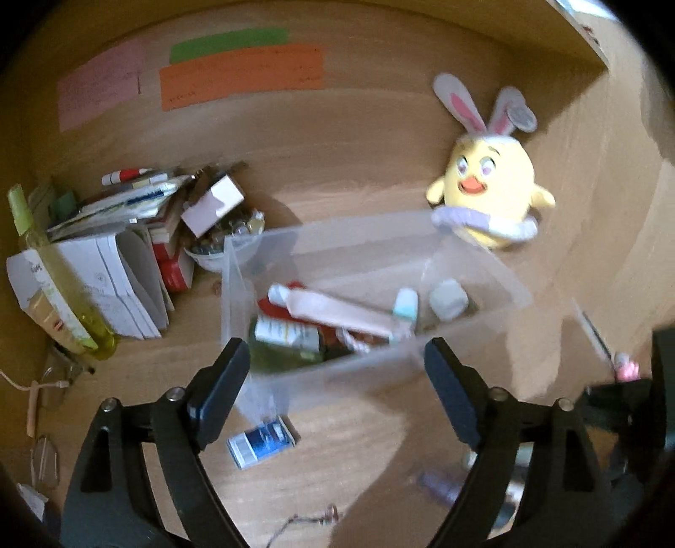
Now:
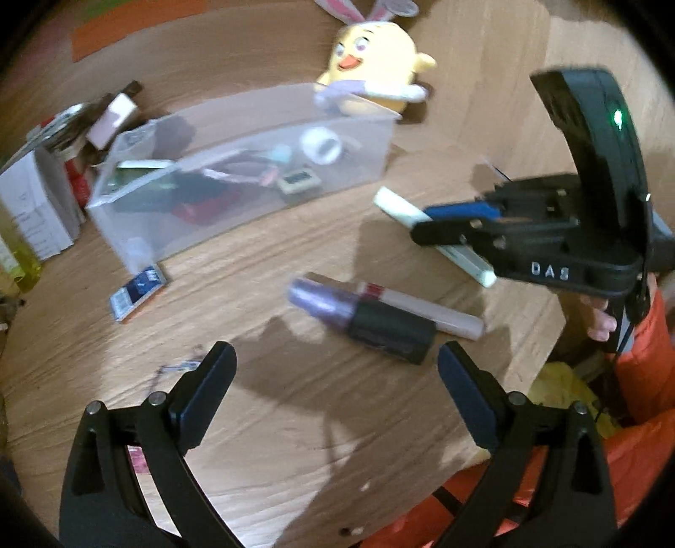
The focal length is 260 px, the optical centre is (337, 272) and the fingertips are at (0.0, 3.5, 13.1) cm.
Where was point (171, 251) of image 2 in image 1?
[297, 406]
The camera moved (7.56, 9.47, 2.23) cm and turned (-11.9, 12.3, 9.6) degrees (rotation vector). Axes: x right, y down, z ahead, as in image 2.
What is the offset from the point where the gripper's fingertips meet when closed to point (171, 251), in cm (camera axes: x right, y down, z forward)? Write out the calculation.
Match in image 1: (297, 406)
Lens distortion: too large to triangulate
Estimated depth ≈ 17.6 cm
Right of the camera ≈ -13.3 cm
Down from the camera ≈ -1.7 cm
From the fingertips = (right, down, depth) − fingertips = (-13.3, -1.7, 17.6) − (0.0, 3.5, 13.1) = (-13.3, -5.2, 4.5) cm
Would the fingertips close on that exact spot? no
